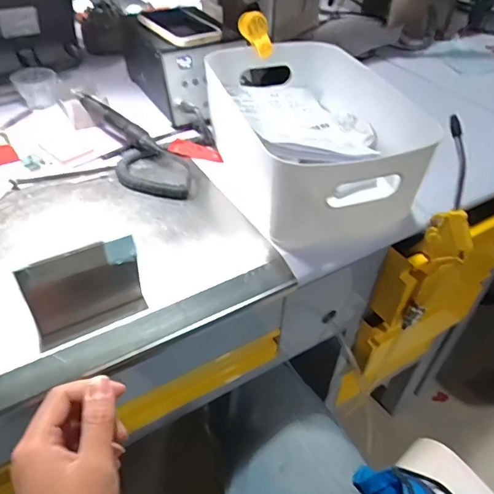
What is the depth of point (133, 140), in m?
0.60
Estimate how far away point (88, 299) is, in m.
0.38
